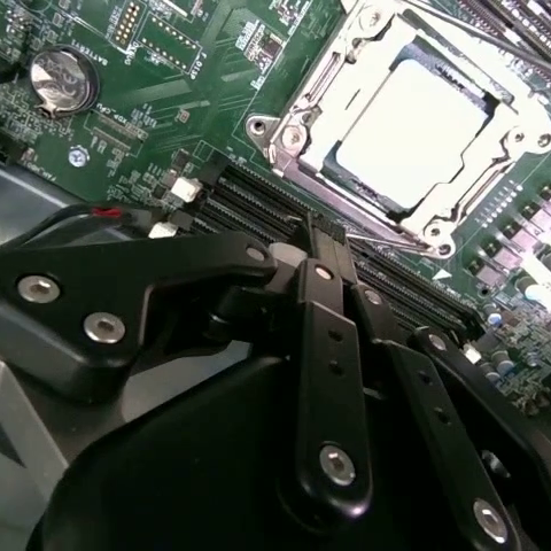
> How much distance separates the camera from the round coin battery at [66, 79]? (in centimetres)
16cm
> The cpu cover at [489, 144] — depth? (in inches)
7in
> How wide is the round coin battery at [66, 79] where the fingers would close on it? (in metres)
0.02m
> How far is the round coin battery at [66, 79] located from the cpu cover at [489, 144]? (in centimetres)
15cm
